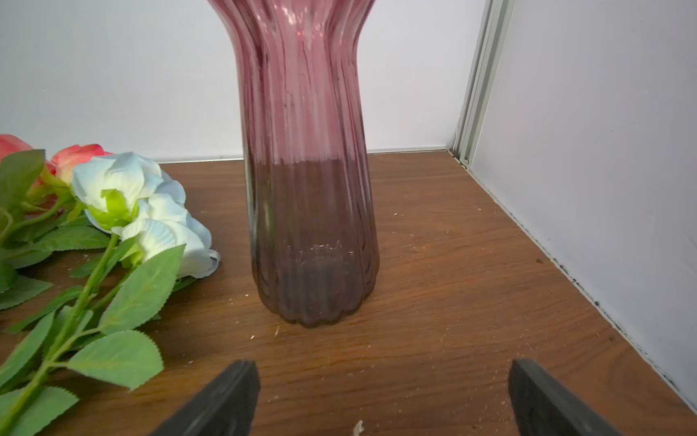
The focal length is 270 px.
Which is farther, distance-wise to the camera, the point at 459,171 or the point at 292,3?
the point at 459,171

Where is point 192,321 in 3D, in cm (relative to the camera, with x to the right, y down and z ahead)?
(-12.6, 7.9, 23.2)

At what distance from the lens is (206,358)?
0.207 metres

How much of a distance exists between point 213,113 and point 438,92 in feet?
1.190

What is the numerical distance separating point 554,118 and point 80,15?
589 millimetres

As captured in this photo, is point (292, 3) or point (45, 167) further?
point (45, 167)

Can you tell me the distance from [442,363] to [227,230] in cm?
25.9

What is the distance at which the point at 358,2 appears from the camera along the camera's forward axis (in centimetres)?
12.2

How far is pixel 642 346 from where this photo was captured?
243 mm

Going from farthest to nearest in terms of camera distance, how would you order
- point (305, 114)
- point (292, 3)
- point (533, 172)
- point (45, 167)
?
point (533, 172)
point (45, 167)
point (305, 114)
point (292, 3)

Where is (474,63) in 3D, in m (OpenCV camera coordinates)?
(0.210, -0.238, 0.440)

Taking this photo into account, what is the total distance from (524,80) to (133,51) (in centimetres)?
52.7

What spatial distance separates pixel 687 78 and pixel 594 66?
88 mm

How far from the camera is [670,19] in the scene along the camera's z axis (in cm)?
21.2

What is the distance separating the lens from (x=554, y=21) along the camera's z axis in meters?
0.321

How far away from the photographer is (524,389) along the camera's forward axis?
0.081 metres

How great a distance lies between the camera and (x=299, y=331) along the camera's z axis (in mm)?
222

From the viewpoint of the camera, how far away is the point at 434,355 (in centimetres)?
20.4

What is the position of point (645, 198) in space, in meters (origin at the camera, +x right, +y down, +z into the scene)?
(0.278, -0.017, 0.235)

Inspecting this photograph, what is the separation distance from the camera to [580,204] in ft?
0.989

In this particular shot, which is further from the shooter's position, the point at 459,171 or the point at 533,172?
the point at 459,171

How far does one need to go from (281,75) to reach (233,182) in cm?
31.3

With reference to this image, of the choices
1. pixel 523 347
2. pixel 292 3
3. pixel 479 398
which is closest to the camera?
pixel 292 3
